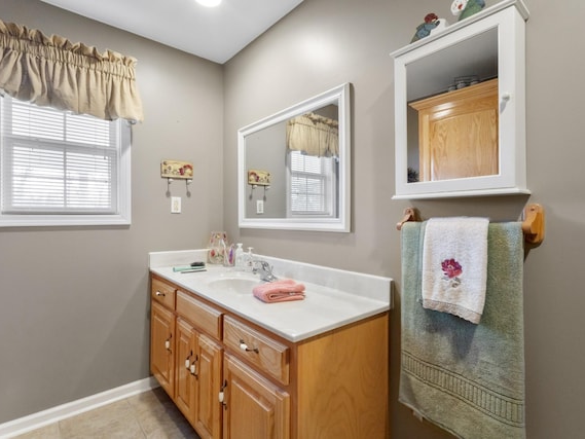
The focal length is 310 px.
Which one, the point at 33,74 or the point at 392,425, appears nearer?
the point at 392,425

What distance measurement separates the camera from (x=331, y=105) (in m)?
1.62

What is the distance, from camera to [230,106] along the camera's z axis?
2.49 meters

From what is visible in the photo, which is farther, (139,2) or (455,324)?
(139,2)

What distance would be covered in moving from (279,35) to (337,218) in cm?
131

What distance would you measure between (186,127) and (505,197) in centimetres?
215

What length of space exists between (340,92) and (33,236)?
1.97 meters

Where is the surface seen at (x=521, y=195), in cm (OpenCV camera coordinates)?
(75, -8, 100)

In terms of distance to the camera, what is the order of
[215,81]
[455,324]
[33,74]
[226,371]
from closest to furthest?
[455,324] → [226,371] → [33,74] → [215,81]

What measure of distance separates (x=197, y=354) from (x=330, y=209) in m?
1.01

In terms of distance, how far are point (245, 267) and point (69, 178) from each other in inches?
49.9

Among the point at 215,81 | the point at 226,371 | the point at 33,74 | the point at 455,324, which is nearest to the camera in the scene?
the point at 455,324

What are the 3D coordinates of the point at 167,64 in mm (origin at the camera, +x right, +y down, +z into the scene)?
(-939, -1162, 2291)

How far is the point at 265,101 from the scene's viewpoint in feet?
6.94

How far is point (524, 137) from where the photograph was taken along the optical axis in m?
1.00

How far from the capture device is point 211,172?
8.26ft

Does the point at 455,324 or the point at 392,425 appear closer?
the point at 455,324

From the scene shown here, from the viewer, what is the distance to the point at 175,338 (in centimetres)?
183

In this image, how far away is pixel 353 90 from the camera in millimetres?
1533

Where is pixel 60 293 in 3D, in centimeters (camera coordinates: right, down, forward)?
(-145, 46, 191)

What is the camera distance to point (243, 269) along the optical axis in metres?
2.15

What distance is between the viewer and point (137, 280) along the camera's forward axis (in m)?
2.18

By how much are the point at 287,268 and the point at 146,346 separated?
1.26m
